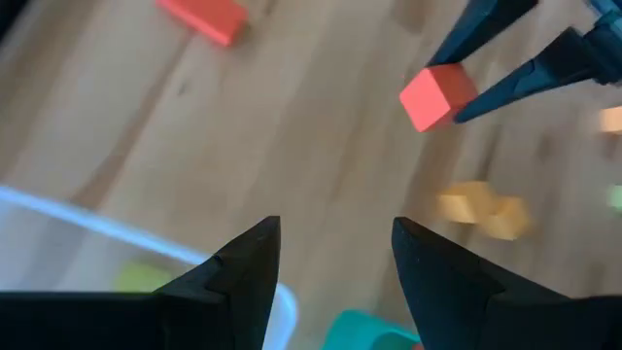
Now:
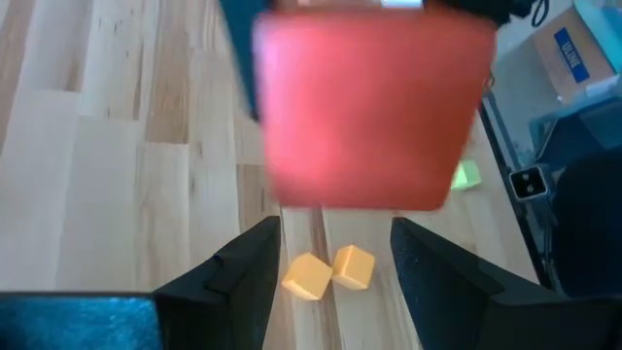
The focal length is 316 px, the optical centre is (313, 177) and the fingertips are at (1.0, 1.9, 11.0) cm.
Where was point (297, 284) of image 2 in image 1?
[462, 202]
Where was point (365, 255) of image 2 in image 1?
[521, 212]
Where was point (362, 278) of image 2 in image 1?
[513, 229]
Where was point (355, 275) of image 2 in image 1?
[510, 223]
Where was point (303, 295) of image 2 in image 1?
[461, 213]
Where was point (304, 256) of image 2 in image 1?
[477, 182]
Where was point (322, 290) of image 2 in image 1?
[480, 218]
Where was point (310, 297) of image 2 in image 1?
[465, 219]
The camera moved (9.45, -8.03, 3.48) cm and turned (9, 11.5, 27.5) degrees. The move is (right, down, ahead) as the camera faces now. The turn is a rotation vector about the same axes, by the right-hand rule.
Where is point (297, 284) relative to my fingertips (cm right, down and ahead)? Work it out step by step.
Match in image 1: (462, 202)
Lens distortion: small
Without the rotation = (462, 202) rotated by (-9, -11.5, -27.5) degrees = (400, 194)
Disparity in x = 400 - 297 = 103 px
Pixels from centre = 400 - 313 = 87 px
Depth = (focal length · move right - pixels from centre · move ahead) / disparity = (316 · 9.45 - 87 · 3.48) / 103 = (2986.2 - 302.76) / 103 = 2683.44 / 103 = 26.1 cm
Right of the camera = (x - centre x) · depth / focal length = (297 - 313) · 26.1 / 316 = -1.3 cm
Down from the camera = (y - centre y) · depth / focal length = (284 - 177) · 26.1 / 316 = 8.8 cm
Offset = (right, down, depth) - fingertips = (-1.3, 8.8, 26.1) - (1.0, 1.9, 11.0) = (-2.3, 6.9, 15.1) cm
Between the fingers? no
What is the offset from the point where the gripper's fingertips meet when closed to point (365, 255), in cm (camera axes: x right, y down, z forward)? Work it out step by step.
Match in image 1: (521, 212)
Lens distortion: small
Without the rotation = (521, 212) rotated by (-9, -11.5, -27.5) degrees = (447, 178)
Disparity in x = 447 - 365 = 82 px
Pixels from centre = 447 - 313 = 134 px
Depth = (focal length · move right - pixels from centre · move ahead) / disparity = (316 · 9.45 - 134 · 3.48) / 82 = (2986.2 - 466.32) / 82 = 2519.88 / 82 = 30.7 cm
Right of the camera = (x - centre x) · depth / focal length = (365 - 313) · 30.7 / 316 = 5.1 cm
Down from the camera = (y - centre y) · depth / focal length = (255 - 177) · 30.7 / 316 = 7.6 cm
Offset = (right, down, depth) - fingertips = (5.1, 7.6, 30.7) - (1.0, 1.9, 11.0) = (4.1, 5.7, 19.7) cm
Between the fingers? no
